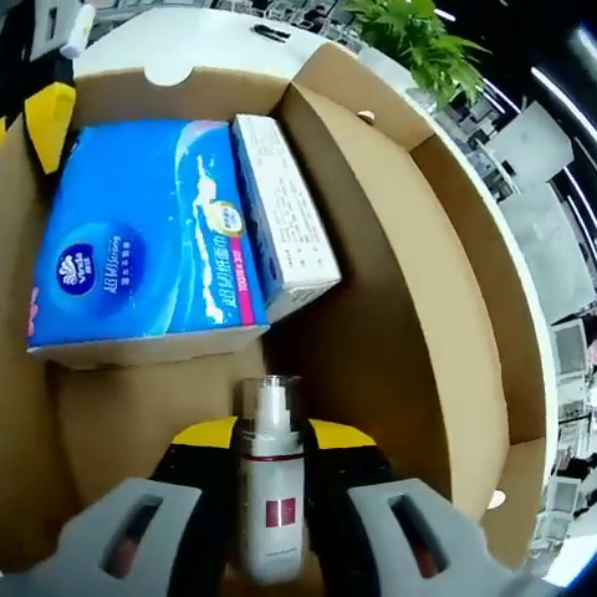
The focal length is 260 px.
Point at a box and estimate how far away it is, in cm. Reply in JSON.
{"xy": [296, 260], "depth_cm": 10.0}
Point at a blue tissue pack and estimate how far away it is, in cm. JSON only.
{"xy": [144, 264], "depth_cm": 8.6}
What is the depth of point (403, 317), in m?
0.08
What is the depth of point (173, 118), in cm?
12.3
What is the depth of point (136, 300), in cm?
8.1
